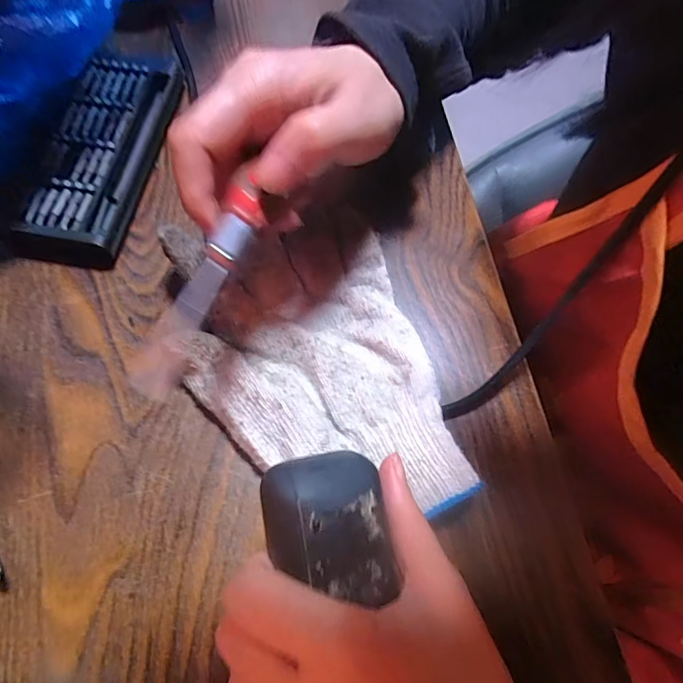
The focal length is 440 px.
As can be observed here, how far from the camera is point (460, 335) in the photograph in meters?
0.256

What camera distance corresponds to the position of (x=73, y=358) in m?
0.229

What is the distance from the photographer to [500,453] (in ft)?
0.734

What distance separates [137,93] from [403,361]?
0.814ft

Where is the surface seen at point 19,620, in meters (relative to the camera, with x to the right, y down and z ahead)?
(-0.140, 0.121, 0.168)

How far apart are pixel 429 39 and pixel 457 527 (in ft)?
0.730

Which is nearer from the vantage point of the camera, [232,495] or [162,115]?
[232,495]

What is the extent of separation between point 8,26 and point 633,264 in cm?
29.9

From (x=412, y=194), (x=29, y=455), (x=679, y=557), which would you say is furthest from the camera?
(x=412, y=194)

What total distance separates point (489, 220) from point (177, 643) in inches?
19.38

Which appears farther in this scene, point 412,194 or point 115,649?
point 412,194

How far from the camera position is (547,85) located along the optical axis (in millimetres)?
501

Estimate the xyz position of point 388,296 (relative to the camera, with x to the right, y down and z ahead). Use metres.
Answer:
(0.026, -0.023, 0.253)

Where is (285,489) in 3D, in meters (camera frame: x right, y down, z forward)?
(-0.019, 0.051, 0.143)

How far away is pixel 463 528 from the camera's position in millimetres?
203

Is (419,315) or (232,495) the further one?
(419,315)

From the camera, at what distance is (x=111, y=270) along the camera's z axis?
25.5 cm

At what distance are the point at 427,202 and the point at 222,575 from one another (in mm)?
249

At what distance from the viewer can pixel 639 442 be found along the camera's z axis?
0.608 ft

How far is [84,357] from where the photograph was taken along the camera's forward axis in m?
0.230

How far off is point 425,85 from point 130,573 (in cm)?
26.7

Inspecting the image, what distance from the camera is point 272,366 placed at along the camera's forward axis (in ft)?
0.737

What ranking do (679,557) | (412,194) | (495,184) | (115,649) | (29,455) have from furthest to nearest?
(495,184)
(412,194)
(679,557)
(29,455)
(115,649)
